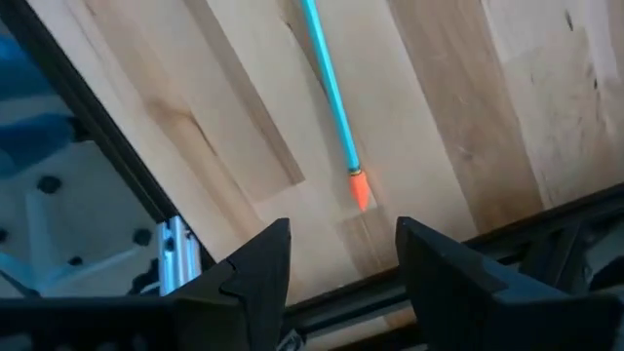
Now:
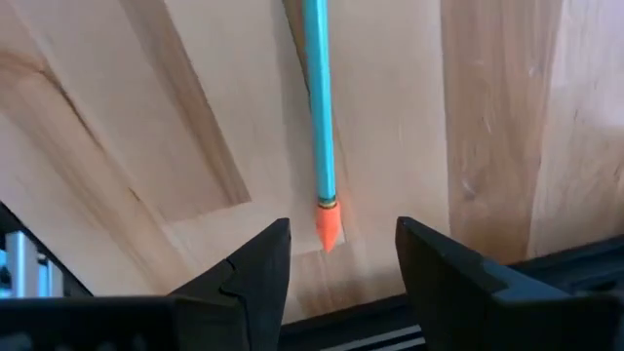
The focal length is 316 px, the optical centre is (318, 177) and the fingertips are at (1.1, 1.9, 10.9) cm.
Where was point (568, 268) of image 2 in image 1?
[585, 208]
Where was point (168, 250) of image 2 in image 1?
[257, 222]
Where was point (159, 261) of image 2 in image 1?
[251, 230]
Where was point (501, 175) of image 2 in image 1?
[488, 135]
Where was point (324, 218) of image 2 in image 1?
[355, 185]
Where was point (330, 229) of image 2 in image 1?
[361, 194]
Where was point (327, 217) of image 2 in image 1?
[357, 184]
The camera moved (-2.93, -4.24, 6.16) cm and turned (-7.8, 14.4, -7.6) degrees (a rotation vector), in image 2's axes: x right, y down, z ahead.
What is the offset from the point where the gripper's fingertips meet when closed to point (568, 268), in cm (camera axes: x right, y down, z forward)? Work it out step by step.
Match in image 1: (585, 208)
Lens distortion: small
Corrected for the turn = (585, 208) rotated by (7.8, -14.4, 7.6) degrees = (467, 188)
Disparity in x = 467 - 568 = -101 px
Pixels from centre = 467 - 318 = 149 px
Depth = (focal length * move right - pixels from centre * move ahead) / disparity = (316 * (-2.93) - 149 * 6.16) / (-101) = (-925.88 - 917.84) / (-101) = -1843.72 / (-101) = 18.3 cm
Right of the camera: about 14.7 cm
Down from the camera: about 5.3 cm
Offset = (right, down, depth) - fingertips = (14.7, 5.3, 18.3) - (1.1, 1.9, 10.9) = (13.6, 3.4, 7.4) cm
Would closing now pinch that exact spot? no
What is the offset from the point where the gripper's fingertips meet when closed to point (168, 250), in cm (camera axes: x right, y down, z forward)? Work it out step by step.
Match in image 1: (257, 222)
Lens distortion: small
Corrected for the turn = (257, 222) rotated by (7.8, -14.4, 7.6) degrees = (166, 166)
Disparity in y = 166 - 250 = -84 px
Pixels from centre = 166 - 177 = -11 px
Depth = (focal length * move down - pixels from centre * move ahead) / disparity = (316 * (-4.24) - (-11) * 6.16) / (-84) = (-1339.84 - (-67.76)) / (-84) = -1272.08 / (-84) = 15.1 cm
Right of the camera = (x - centre x) * depth / focal length = (168 - 318) * 15.1 / 316 = -7.2 cm
Down from the camera = (y - centre y) * depth / focal length = (250 - 177) * 15.1 / 316 = 3.5 cm
Offset = (right, down, depth) - fingertips = (-7.2, 3.5, 15.1) - (1.1, 1.9, 10.9) = (-8.3, 1.6, 4.2) cm
Would closing now pinch that exact spot? no
